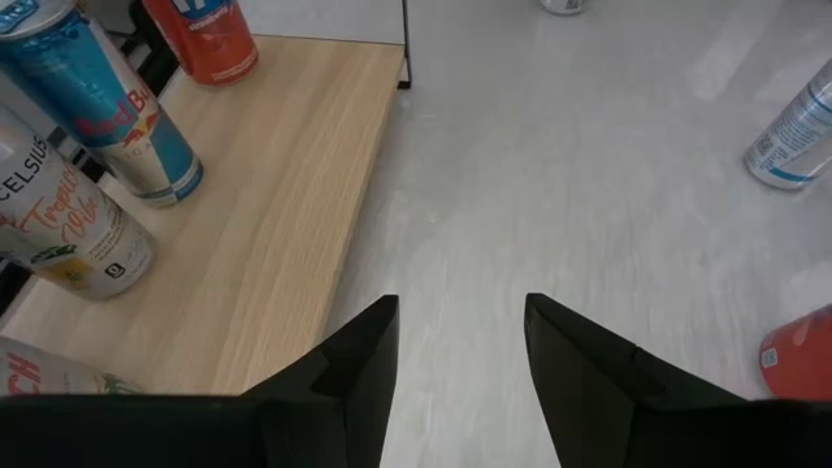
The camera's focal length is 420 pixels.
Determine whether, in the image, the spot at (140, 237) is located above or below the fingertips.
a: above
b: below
a
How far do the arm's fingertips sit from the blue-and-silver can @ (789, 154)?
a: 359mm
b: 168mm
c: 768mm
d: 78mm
a
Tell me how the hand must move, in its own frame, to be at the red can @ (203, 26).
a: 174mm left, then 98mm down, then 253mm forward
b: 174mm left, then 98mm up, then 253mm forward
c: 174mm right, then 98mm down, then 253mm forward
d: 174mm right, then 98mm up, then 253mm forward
b
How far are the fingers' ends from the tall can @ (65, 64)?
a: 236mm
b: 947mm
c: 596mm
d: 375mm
a
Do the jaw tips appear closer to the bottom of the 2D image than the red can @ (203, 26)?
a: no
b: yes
b
